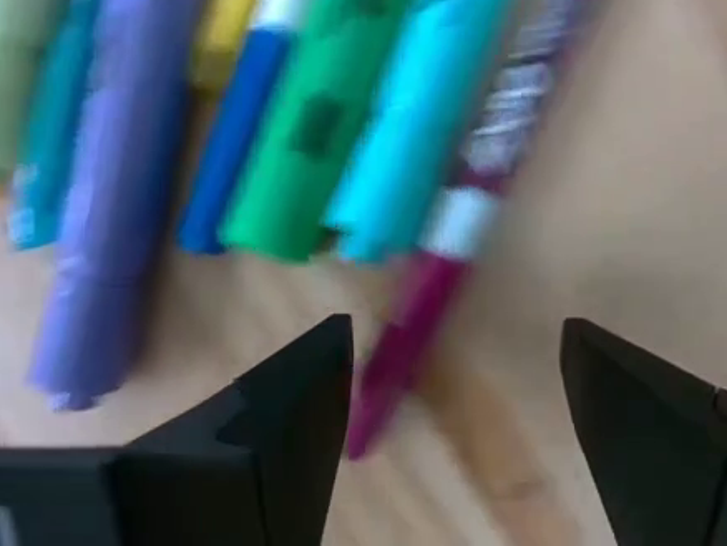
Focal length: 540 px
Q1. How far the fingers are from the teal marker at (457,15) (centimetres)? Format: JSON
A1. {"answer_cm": 6.5}

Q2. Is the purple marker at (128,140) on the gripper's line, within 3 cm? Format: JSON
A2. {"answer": false}

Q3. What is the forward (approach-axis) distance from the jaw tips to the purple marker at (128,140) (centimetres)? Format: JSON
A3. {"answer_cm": 1.0}

